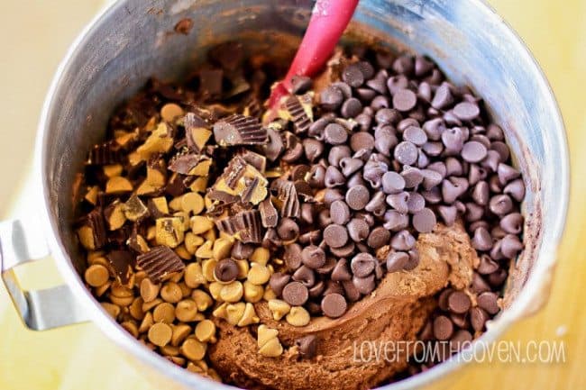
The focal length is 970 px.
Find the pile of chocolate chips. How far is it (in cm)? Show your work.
Position in the image: (372, 179)
Edges: (218, 222), (505, 144)
Span in the image = √((505 − 218)² + (222 − 144)²) = 297 px
Actual span ≈ 12.4 cm
Depth = focal length × actual span / span in the image = 970 × 12.4 / 297 = 40.5 cm
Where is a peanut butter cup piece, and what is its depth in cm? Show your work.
Position in the image: (240, 131)
Edges: (214, 130), (266, 132)
Span in the image = √((266 − 214)² + (132 − 130)²) = 52 px
Actual span ≈ 2.2 cm
Depth = focal length × actual span / span in the image = 970 × 2.2 / 52 = 41.0 cm
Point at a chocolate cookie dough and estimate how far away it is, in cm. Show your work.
Position in the image: (301, 219)
Edges: (77, 230), (521, 201)
Span in the image = √((521 − 77)² + (230 − 201)²) = 445 px
Actual span ≈ 18.3 cm
Depth = focal length × actual span / span in the image = 970 × 18.3 / 445 = 39.9 cm
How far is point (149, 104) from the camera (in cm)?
42.9
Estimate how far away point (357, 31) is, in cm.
44.1
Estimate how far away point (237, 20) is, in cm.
43.8
